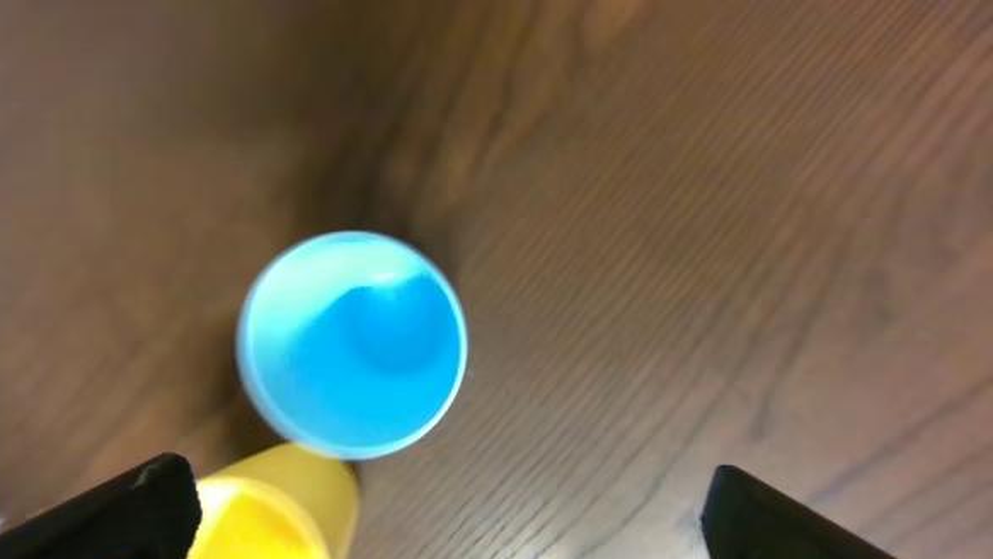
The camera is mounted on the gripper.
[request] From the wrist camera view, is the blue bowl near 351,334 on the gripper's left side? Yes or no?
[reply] Yes.
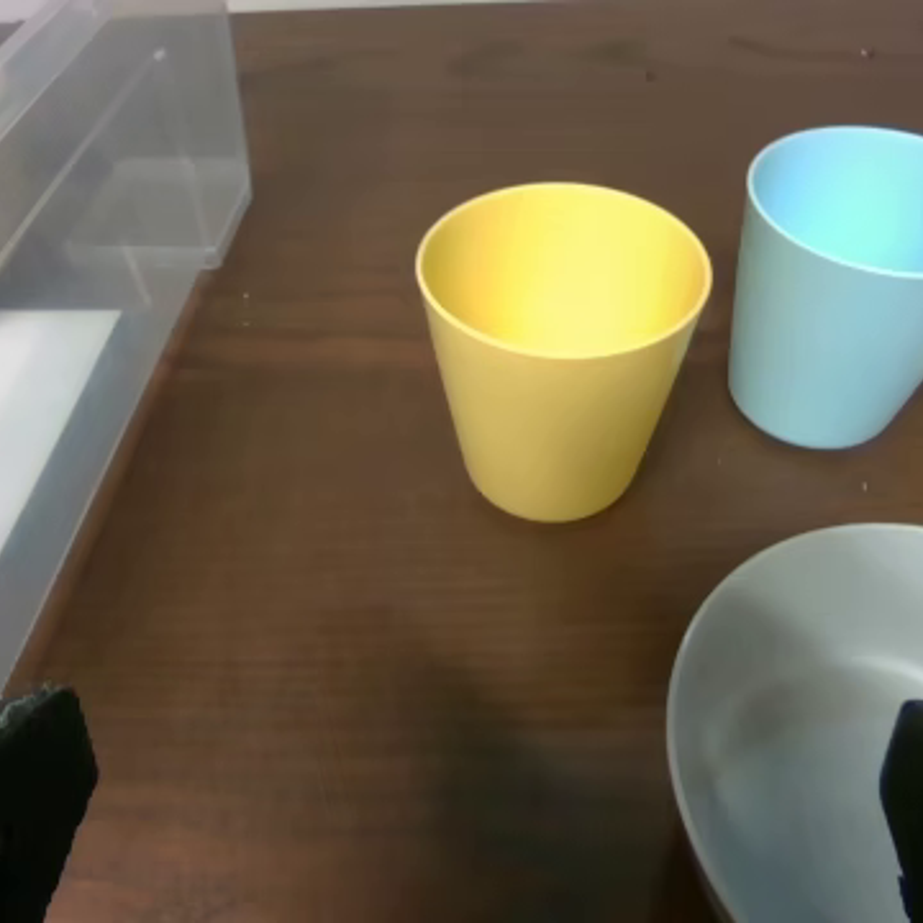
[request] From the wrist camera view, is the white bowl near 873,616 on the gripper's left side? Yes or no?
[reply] No.
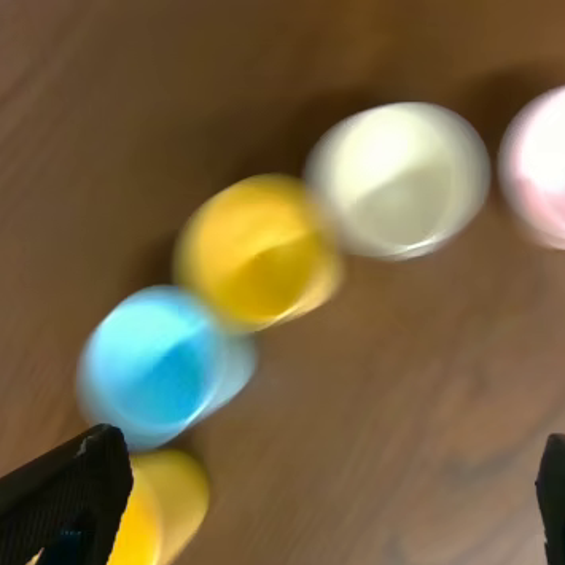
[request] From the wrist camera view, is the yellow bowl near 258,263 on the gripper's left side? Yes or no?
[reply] Yes.
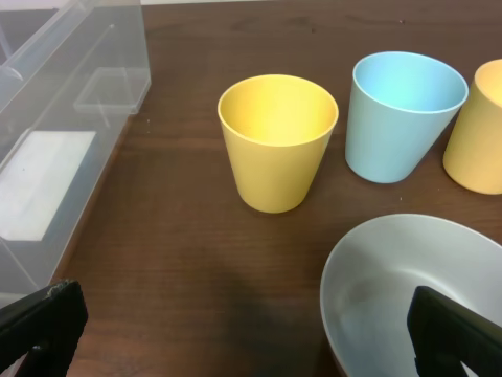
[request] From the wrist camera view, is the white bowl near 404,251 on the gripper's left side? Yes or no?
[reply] No.
